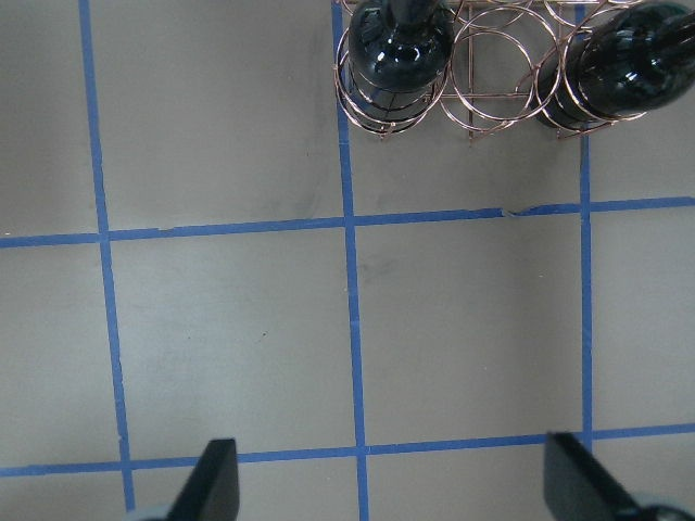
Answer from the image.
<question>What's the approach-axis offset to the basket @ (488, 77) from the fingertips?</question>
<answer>Approx. 351 mm.</answer>
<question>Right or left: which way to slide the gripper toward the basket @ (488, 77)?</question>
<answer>The basket @ (488, 77)? right.</answer>
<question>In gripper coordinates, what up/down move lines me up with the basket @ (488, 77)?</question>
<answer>Move 206 mm up.</answer>
